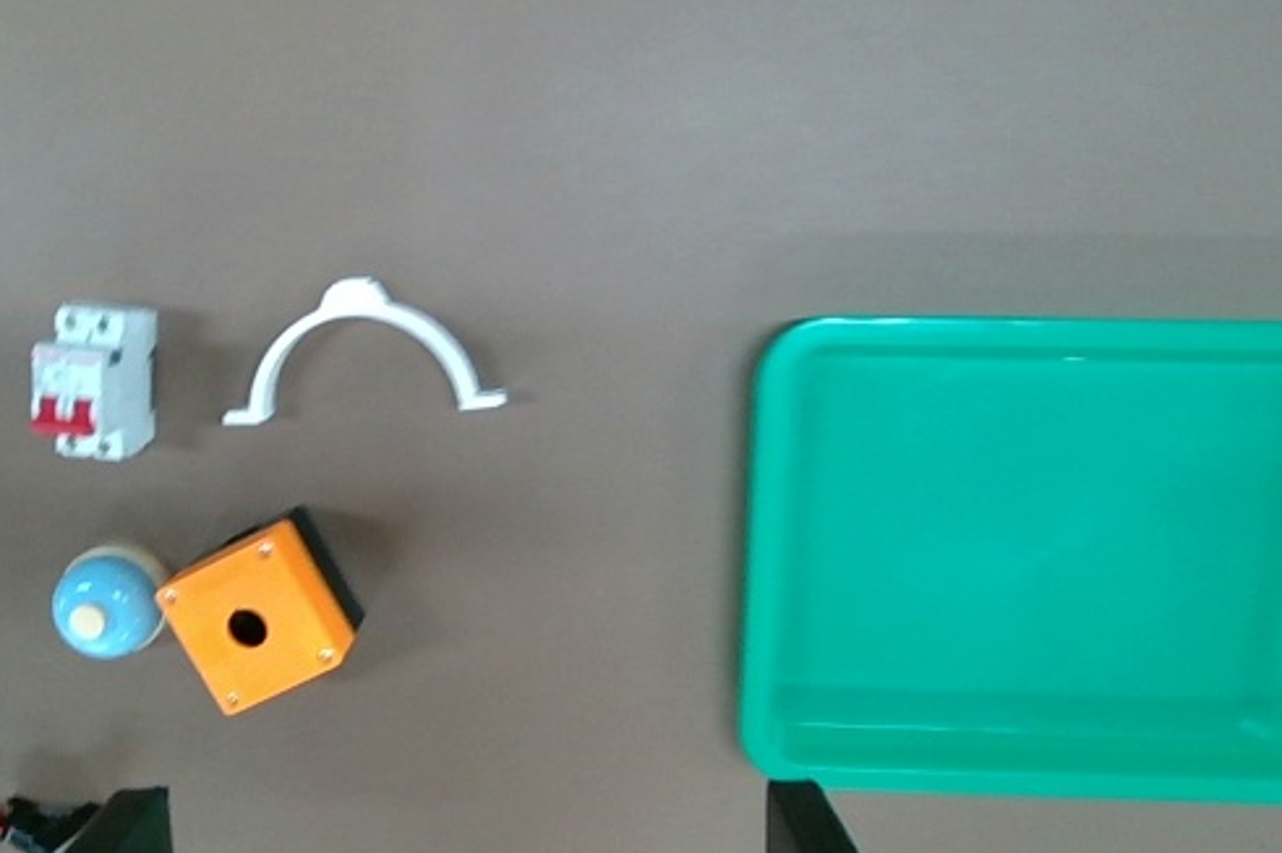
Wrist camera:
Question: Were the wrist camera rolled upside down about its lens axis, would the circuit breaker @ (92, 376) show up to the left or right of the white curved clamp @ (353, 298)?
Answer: right

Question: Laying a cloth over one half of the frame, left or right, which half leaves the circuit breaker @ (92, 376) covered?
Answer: left

